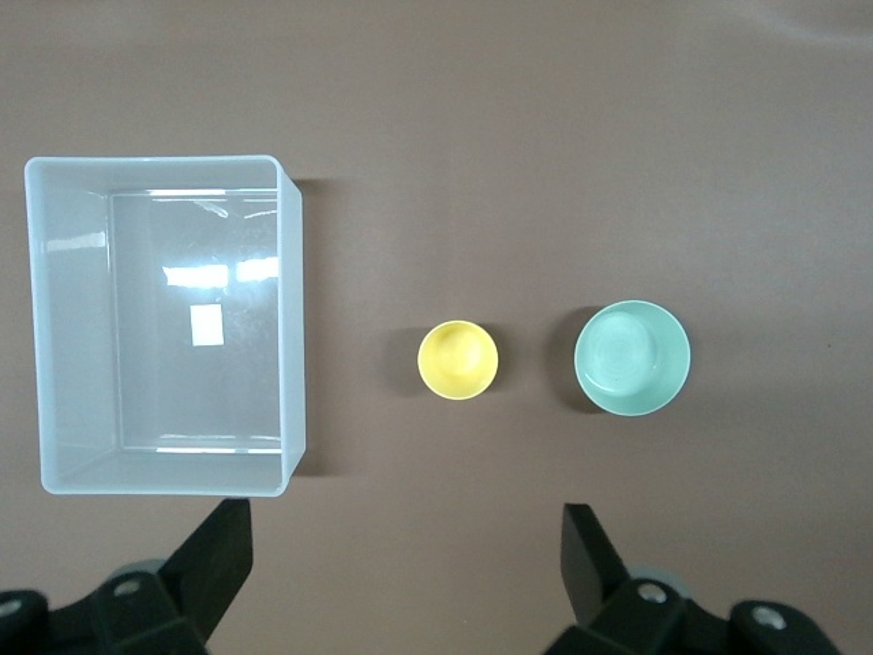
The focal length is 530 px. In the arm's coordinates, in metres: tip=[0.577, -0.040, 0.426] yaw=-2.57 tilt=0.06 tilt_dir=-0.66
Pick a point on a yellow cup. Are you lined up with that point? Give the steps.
Yellow cup: at (457, 360)
Going straight down, the gripper lands at: (439, 384)
Gap right in the picture ≈ 0.019 m
Gap up in the picture ≈ 0.019 m
Picture right, in the arm's axes = (cos(yaw), sin(yaw)) = (cos(-2.57), sin(-2.57)) = (-0.841, -0.541)
Picture up, in the arm's axes = (-sin(yaw), cos(yaw)) = (0.541, -0.841)
Move = gap right × picture right + gap up × picture up = 0.019 × (-0.841, -0.541) + 0.019 × (0.541, -0.841) = (-0.006, -0.026) m
Goal = tip + move = (0.577, -0.040) + (-0.006, -0.026) = (0.571, -0.066) m
Length of the move = √((-0.006)² + (-0.026)²) = 0.027 m
Lined up (within 0.02 m)? 0.027 ≥ 0.02, so no
